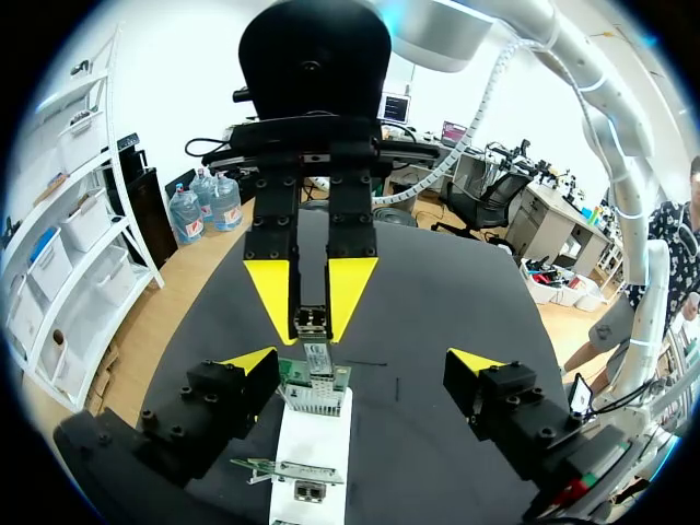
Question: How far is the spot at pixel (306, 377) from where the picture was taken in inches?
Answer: 6.2 in

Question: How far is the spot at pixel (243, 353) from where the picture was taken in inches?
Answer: 10.8 in

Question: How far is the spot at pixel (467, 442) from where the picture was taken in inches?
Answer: 8.4 in

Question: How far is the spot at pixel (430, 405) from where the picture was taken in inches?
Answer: 10.0 in

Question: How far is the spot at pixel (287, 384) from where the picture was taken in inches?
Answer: 6.4 in

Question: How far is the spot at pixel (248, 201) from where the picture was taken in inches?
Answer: 84.2 in

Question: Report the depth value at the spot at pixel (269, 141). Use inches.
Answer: 4.1 in

